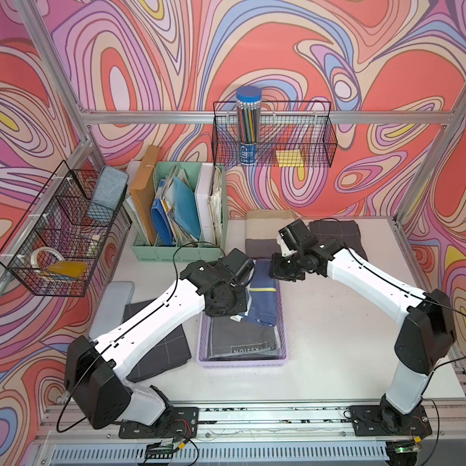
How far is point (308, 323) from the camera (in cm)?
92.7
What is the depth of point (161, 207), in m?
0.957
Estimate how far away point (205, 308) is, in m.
0.533
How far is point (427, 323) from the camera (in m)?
0.459
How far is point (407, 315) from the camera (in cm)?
46.8
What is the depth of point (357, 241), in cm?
113.0
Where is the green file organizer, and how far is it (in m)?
(189, 200), 0.954 m
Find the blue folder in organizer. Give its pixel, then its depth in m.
(159, 215), 0.970 m
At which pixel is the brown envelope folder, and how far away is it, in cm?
(144, 186), 84.6 cm
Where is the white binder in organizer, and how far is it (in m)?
(202, 193), 0.932 m
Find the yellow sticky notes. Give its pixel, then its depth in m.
(294, 158), 0.929 m
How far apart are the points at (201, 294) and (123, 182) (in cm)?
51.5
